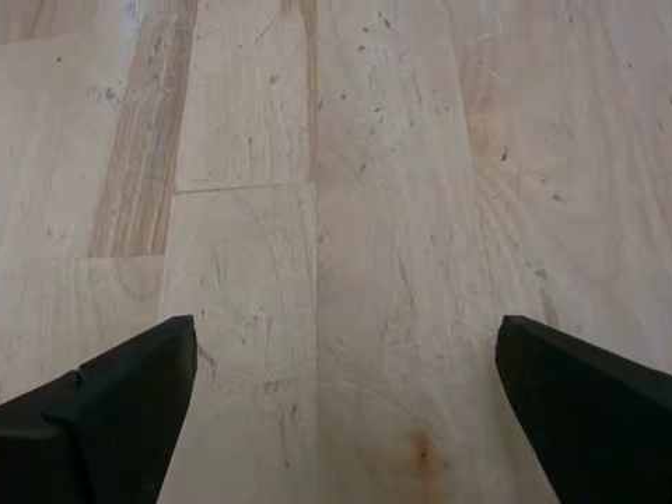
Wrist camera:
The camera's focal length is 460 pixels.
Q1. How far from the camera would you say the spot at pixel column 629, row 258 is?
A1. In this image, the depth of the spot at pixel column 629, row 258 is roughly 0.121 meters.

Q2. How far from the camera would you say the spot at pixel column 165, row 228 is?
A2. In this image, the depth of the spot at pixel column 165, row 228 is roughly 0.136 meters.

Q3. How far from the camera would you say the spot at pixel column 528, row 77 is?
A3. In this image, the depth of the spot at pixel column 528, row 77 is roughly 0.146 meters.

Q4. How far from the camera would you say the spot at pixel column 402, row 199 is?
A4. In this image, the depth of the spot at pixel column 402, row 199 is roughly 0.133 meters.

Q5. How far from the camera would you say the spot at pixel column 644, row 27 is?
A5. In this image, the depth of the spot at pixel column 644, row 27 is roughly 0.149 meters.

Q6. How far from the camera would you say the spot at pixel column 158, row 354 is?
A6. In this image, the depth of the spot at pixel column 158, row 354 is roughly 0.081 meters.

